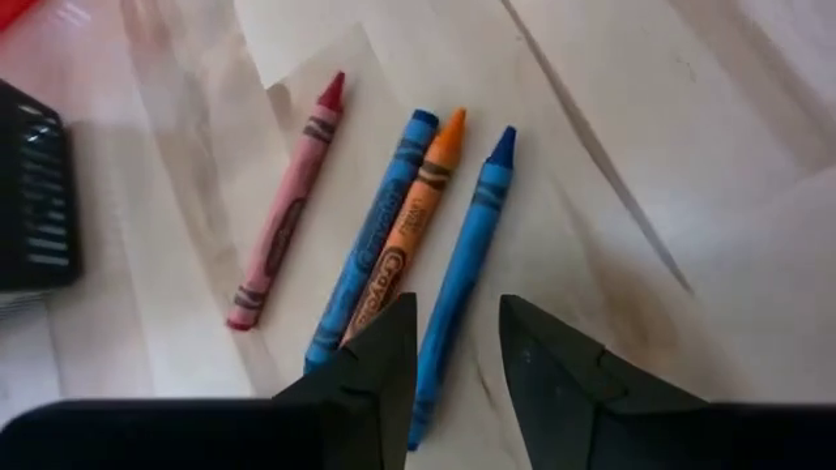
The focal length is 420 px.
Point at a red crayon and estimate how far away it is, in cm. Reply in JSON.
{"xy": [320, 125], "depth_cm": 13.8}
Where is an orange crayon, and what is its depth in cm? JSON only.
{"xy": [427, 187], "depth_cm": 12.0}
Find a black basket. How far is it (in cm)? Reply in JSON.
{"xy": [39, 209], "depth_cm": 17.2}
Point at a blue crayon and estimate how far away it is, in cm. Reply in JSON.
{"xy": [419, 132], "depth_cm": 12.3}
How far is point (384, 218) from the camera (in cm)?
12.4
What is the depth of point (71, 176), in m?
0.192
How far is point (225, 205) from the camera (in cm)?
15.7
